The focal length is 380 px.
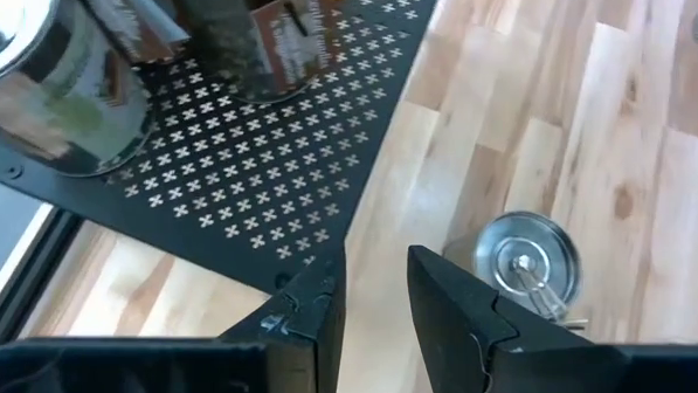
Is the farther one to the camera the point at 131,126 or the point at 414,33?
the point at 414,33

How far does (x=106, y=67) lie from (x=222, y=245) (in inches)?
4.12

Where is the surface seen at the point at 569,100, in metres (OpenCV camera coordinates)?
(0.237, -0.103, 0.409)

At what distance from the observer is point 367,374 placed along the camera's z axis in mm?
326

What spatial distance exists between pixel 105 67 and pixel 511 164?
350 millimetres

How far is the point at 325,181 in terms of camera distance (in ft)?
0.734

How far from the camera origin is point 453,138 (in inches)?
15.41

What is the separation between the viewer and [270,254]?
0.210 metres

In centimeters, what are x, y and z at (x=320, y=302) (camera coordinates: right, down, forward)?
(-0.5, 2.0, 7.1)

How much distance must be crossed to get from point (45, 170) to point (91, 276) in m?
0.157

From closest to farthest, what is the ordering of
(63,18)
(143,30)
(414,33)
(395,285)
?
(63,18)
(143,30)
(414,33)
(395,285)

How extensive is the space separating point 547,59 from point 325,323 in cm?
45.6

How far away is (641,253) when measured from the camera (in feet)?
1.194

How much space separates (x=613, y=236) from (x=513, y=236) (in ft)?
0.537

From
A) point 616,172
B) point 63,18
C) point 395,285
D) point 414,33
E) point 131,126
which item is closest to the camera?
point 63,18

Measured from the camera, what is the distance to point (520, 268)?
268mm

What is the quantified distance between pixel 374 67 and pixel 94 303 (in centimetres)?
31.3

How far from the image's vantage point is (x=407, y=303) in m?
0.344

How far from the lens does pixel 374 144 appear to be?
0.760 feet

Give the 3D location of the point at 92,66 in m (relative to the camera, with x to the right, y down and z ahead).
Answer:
(-0.116, -0.059, 0.170)

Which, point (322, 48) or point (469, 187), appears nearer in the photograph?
point (322, 48)

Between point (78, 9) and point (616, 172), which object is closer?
point (78, 9)

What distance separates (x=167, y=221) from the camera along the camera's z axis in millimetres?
213
